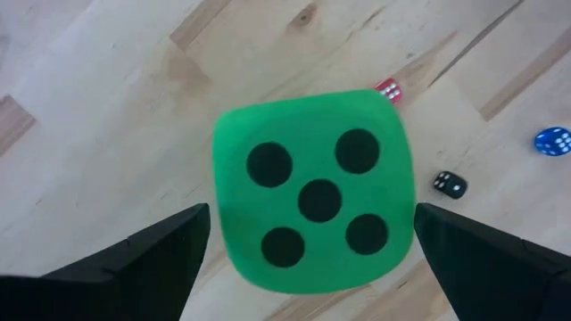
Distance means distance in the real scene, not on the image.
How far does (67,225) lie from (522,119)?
30.6cm

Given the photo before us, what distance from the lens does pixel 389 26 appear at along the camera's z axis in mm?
174

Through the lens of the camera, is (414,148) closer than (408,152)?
No

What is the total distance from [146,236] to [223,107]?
0.384ft

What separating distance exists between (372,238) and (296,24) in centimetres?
13.1

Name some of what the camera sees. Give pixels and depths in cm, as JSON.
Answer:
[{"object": "green die", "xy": [311, 193], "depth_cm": 10.8}]

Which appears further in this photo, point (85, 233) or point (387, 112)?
point (85, 233)

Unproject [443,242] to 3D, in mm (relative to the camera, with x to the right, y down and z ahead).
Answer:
(49, 25, 90)

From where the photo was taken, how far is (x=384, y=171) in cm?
10.7

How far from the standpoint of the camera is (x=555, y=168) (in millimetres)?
191

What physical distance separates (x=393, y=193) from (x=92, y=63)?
0.608ft

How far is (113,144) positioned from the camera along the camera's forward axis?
0.595ft

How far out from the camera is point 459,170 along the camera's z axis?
0.622ft

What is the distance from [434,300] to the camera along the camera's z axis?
0.20 m

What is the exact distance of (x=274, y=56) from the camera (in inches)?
6.91

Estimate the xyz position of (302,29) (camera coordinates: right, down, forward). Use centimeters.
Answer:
(0.9, -8.0, 17.3)

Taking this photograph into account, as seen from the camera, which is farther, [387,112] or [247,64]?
[247,64]

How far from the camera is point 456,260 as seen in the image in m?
0.09
